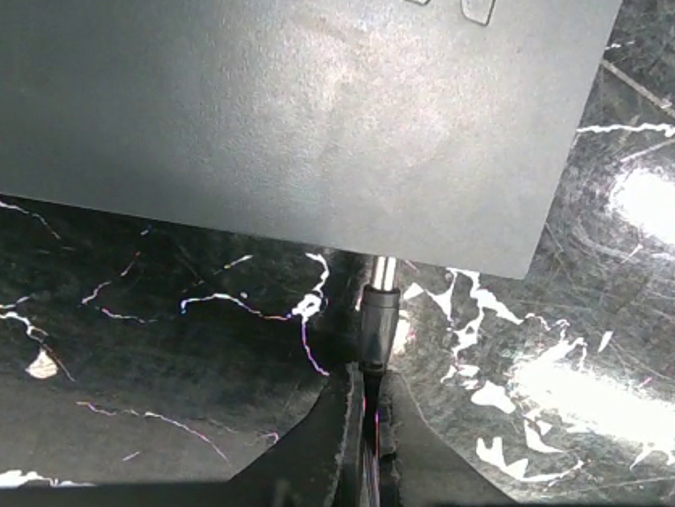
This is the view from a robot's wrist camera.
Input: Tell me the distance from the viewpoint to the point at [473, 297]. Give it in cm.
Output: 15.6 cm
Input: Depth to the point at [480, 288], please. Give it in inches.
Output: 6.1 in
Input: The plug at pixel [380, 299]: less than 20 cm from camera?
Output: yes
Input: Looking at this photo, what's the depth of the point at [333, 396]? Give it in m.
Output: 0.120 m
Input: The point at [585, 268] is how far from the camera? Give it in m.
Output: 0.161 m
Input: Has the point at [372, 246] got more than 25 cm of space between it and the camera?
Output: no
